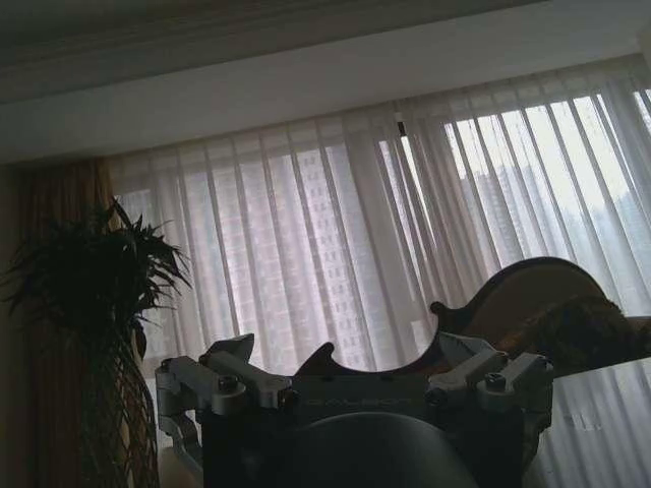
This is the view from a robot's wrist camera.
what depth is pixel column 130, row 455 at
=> 177.4 cm
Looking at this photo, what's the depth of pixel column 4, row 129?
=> 197.8 cm
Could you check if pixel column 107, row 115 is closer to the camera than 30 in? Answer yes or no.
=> no
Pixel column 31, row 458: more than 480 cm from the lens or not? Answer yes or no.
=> no
